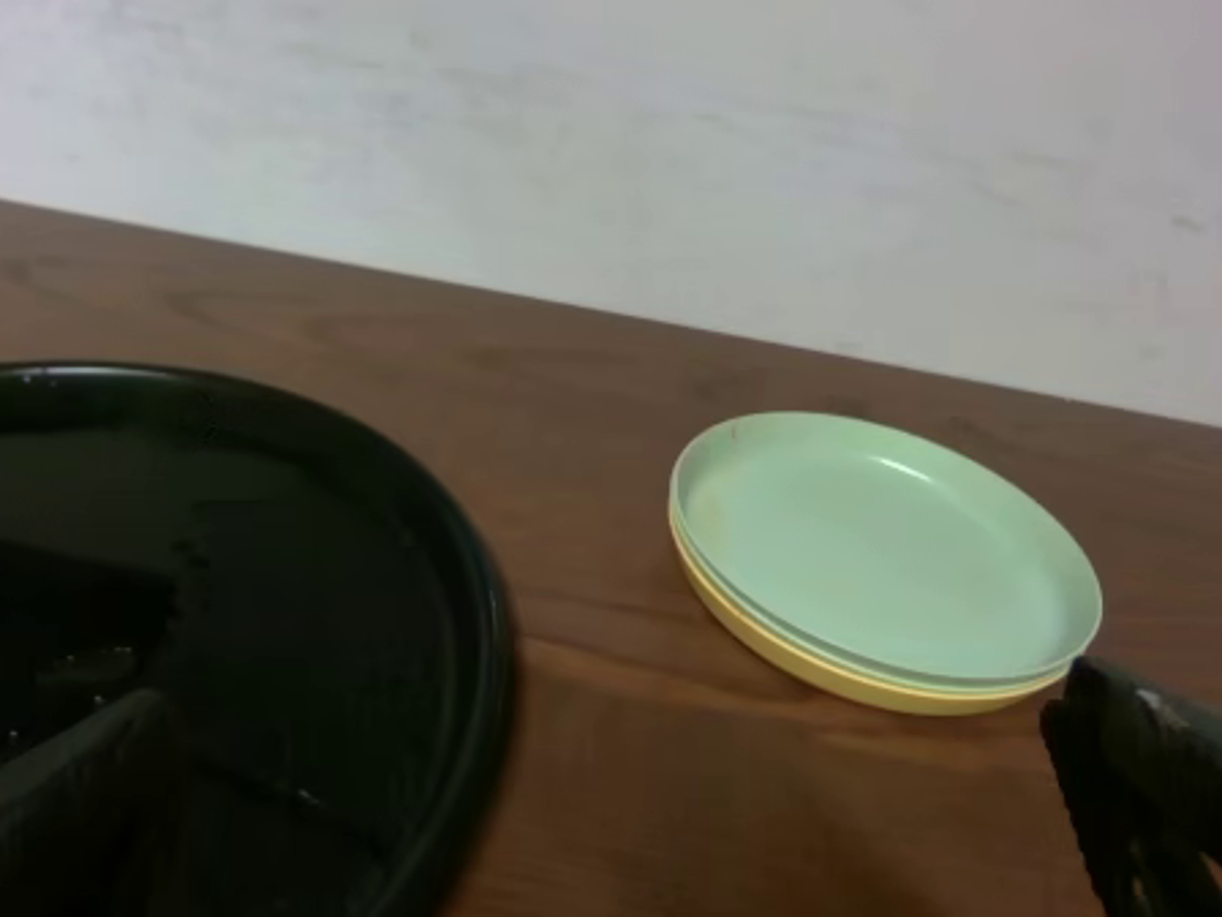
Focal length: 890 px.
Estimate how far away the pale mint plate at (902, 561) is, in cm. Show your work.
Physical size ~ 18.5 cm
Opposite edges: (675, 467), (1092, 634)
Size in pixels = sqrt((1092 - 675)**2 + (634 - 467)**2) = 449 px
Distance = focal length * physical size / size in pixels = 890 * 18.5 / 449 = 36.7 cm
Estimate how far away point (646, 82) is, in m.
0.54
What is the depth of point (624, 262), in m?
0.60
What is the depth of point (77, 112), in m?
0.60
